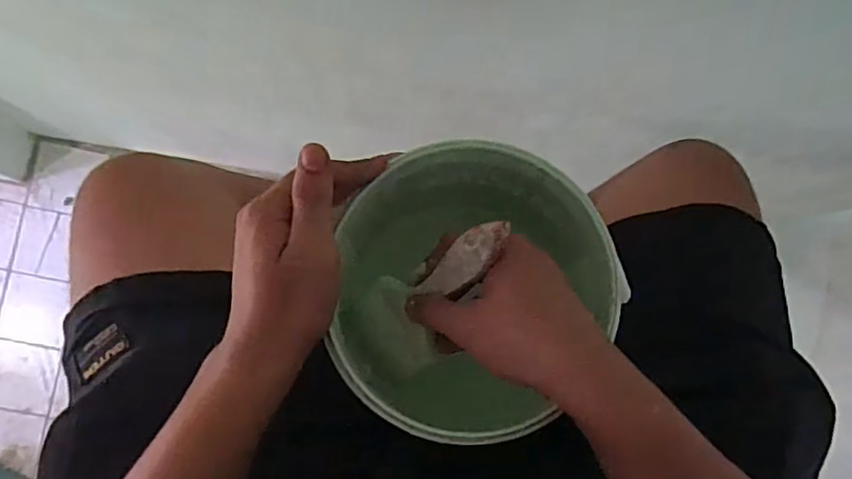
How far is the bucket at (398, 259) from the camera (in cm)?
43.6
